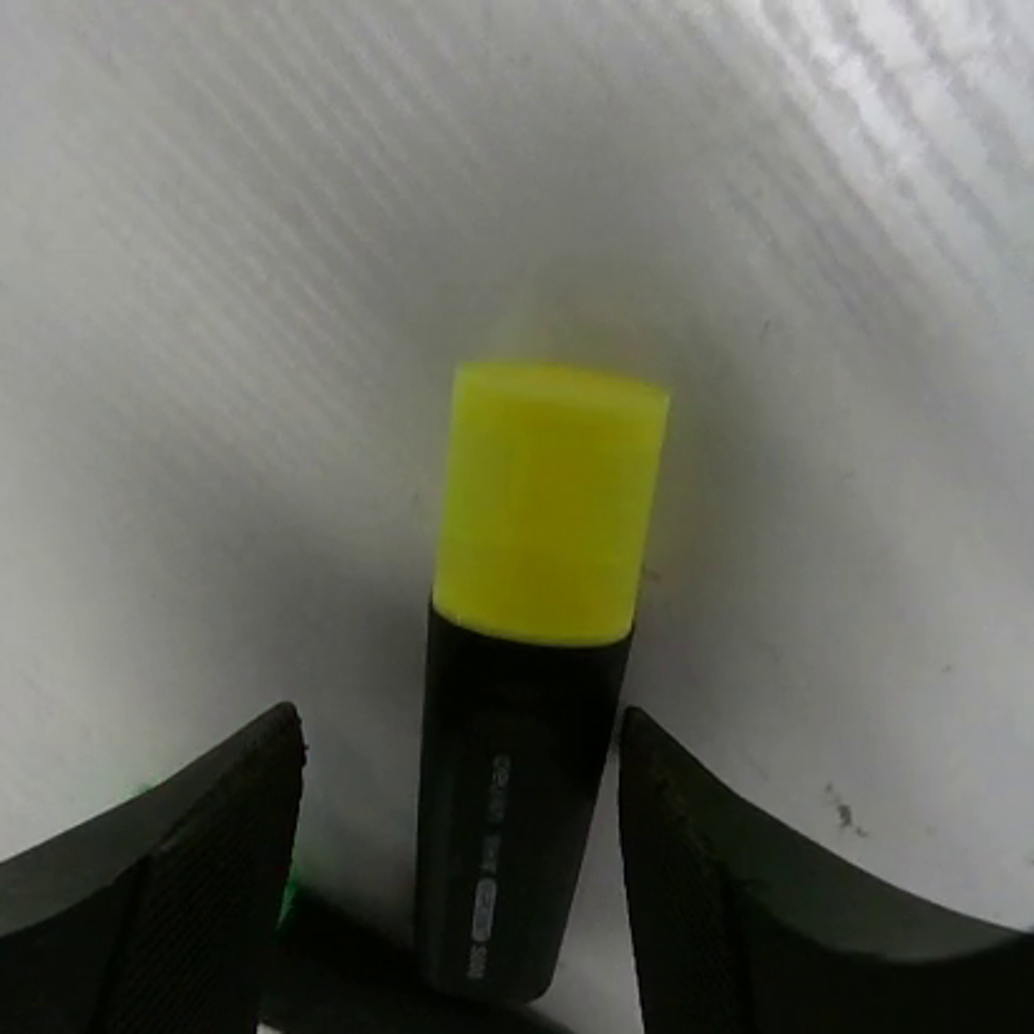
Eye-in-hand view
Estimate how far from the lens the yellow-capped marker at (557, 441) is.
Close to 11.6cm.
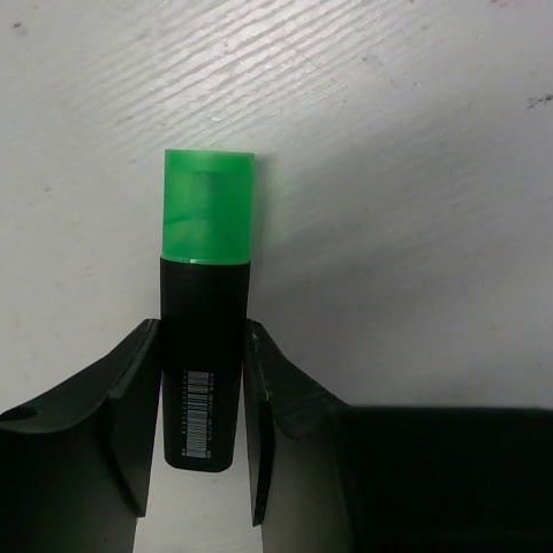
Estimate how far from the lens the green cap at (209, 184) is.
Close to 12.2cm.
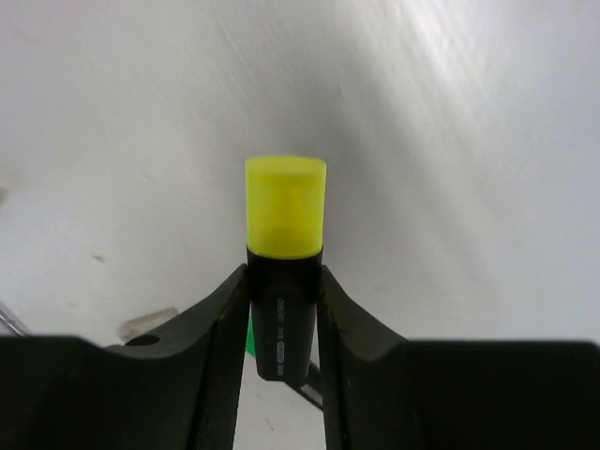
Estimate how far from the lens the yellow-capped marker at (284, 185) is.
Close to 11.3cm.
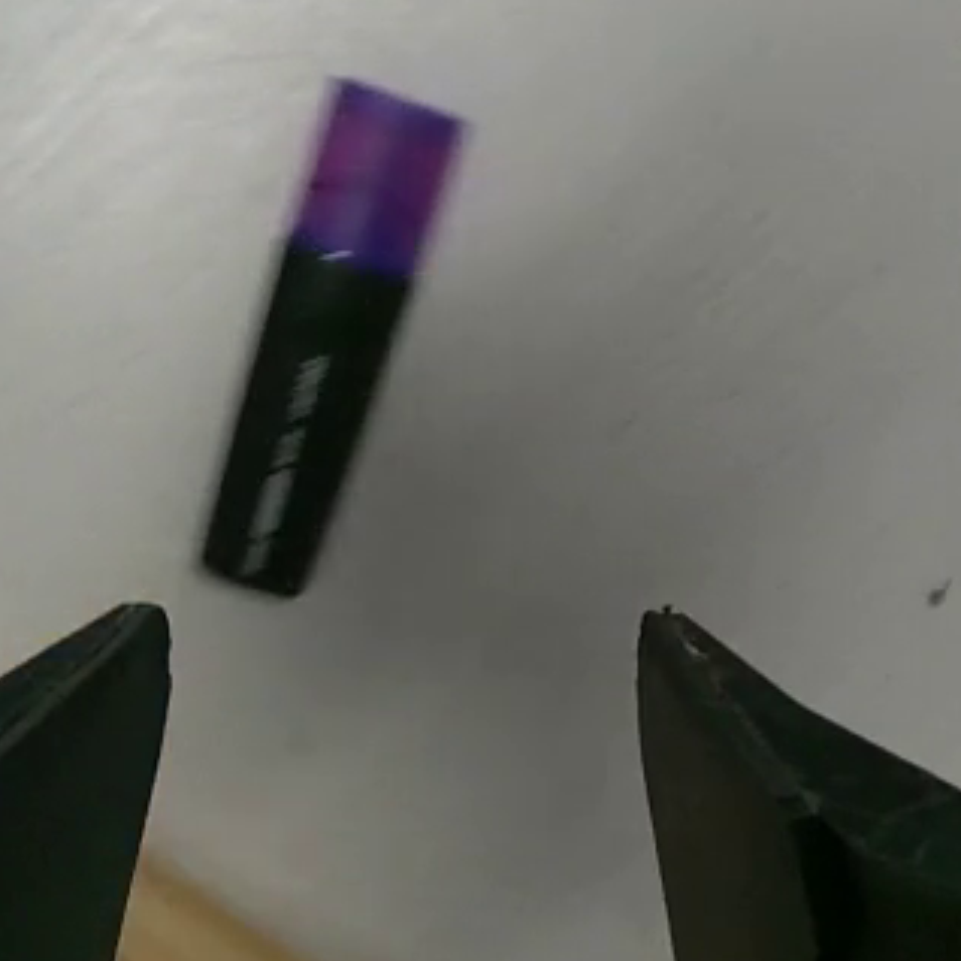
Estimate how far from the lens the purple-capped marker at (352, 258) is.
Close to 22.9cm.
